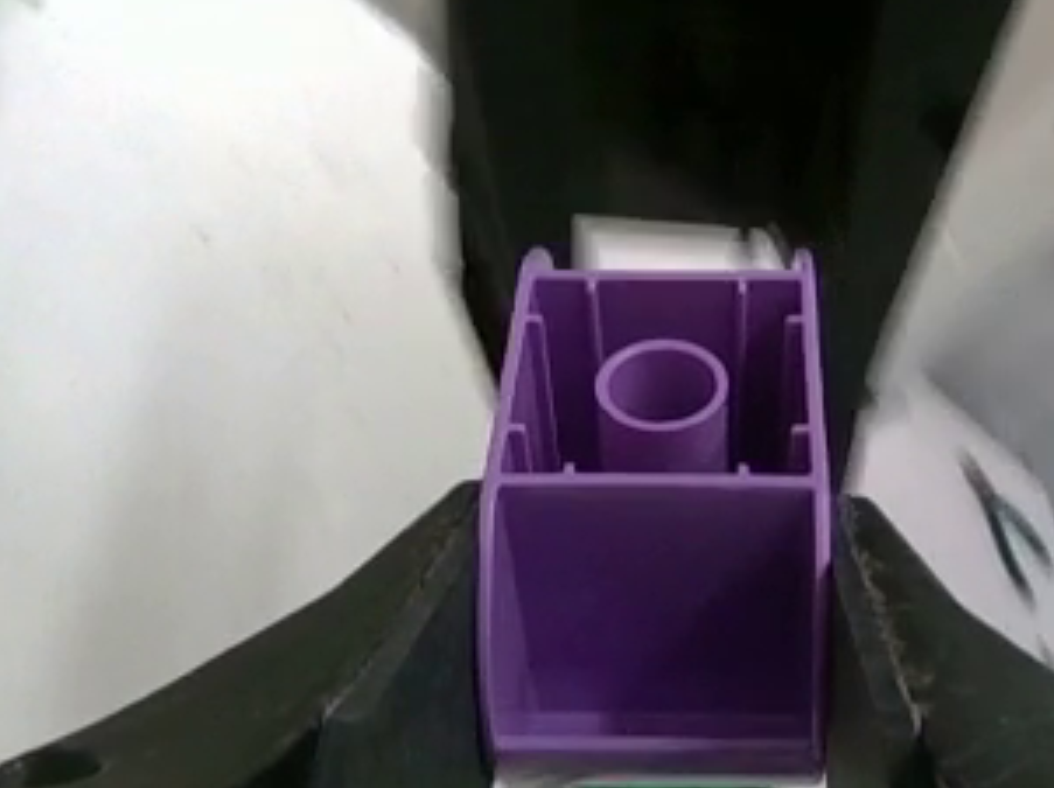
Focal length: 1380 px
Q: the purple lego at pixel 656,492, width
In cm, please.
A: 3.2 cm.
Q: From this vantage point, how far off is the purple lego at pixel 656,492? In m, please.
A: 0.129 m.
